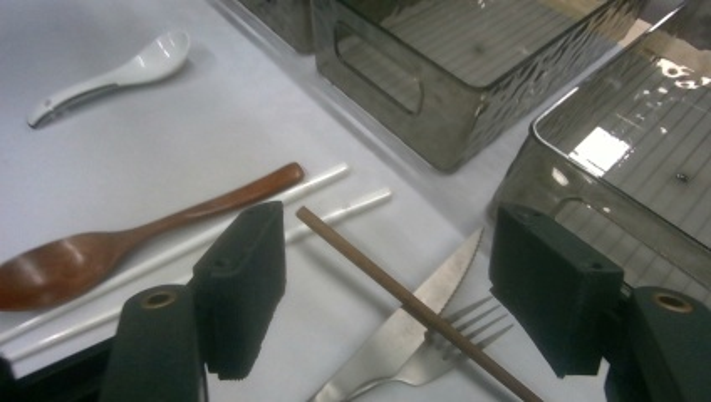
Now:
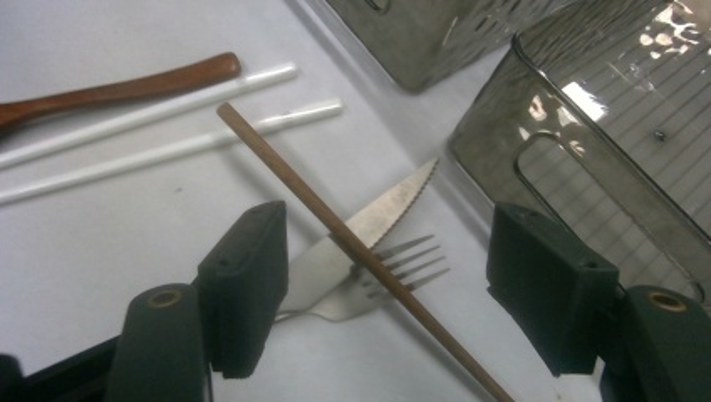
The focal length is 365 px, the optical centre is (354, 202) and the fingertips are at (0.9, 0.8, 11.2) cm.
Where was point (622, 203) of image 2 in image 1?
[656, 248]
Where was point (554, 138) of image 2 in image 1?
[581, 200]
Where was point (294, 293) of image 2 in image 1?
[376, 362]
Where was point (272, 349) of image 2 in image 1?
out of view
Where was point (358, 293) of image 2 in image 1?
[433, 356]
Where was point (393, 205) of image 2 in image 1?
[451, 273]
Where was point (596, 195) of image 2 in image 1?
[631, 242]
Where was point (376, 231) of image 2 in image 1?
[441, 298]
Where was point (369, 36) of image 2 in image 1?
[405, 132]
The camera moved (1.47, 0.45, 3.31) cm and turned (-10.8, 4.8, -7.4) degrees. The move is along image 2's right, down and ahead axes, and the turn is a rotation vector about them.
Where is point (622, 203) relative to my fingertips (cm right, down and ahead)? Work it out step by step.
Match in image 1: (656, 248)
Lens distortion: small
Without the rotation = (656, 248) rotated by (10.8, -4.8, 7.4) degrees = (601, 212)
Disparity in x = 601 - 622 = -21 px
Pixels from centre = 601 - 354 = 247 px
Depth = (focal length · move right - pixels from centre · move ahead) / disparity = (365 · 1.47 - 247 · 3.31) / (-21) = (536.55 - 817.57) / (-21) = -281.02 / (-21) = 13.4 cm
Right of the camera ≈ 10.0 cm
Down from the camera ≈ 0.0 cm
From the fingertips = (right, down, depth) - fingertips = (10.0, 0.0, 13.4) - (0.9, 0.8, 11.2) = (9.1, -0.8, 2.2) cm
Is that point where the fingertips would close? no
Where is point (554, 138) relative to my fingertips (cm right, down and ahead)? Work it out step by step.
Match in image 1: (581, 200)
Lens distortion: small
Without the rotation = (581, 200) rotated by (10.8, -4.8, 7.4) degrees = (546, 159)
Disparity in y = 159 - 138 = 21 px
Pixels from centre = 159 - 202 = -43 px
Depth = (focal length · move down - pixels from centre · move ahead) / disparity = (365 · 0.45 - (-43) · 3.31) / 21 = (164.25 - (-142.33)) / 21 = 306.58 / 21 = 14.6 cm
Right of the camera = (x - centre x) · depth / focal length = (554 - 354) · 14.6 / 365 = 8.0 cm
Down from the camera = (y - centre y) · depth / focal length = (138 - 202) · 14.6 / 365 = -2.6 cm
From the fingertips = (right, down, depth) - fingertips = (8.0, -2.6, 14.6) - (0.9, 0.8, 11.2) = (7.1, -3.4, 3.4) cm
Is that point where the fingertips would close? no
